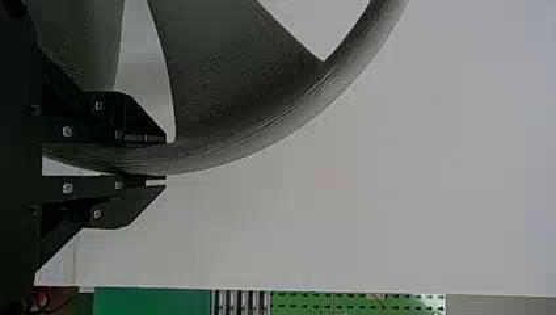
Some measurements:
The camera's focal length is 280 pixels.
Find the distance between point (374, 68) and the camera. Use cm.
~37.9 cm
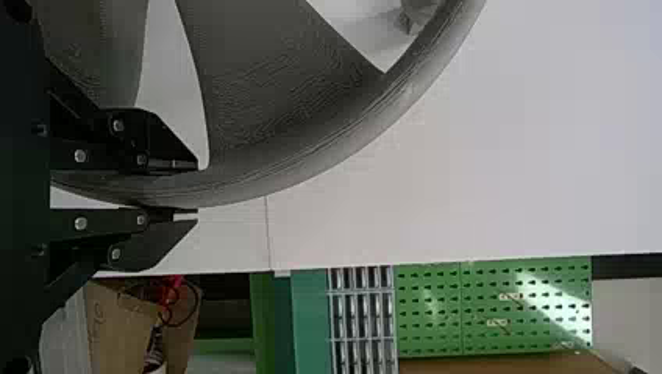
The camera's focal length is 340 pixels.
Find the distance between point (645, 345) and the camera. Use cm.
~133.8 cm
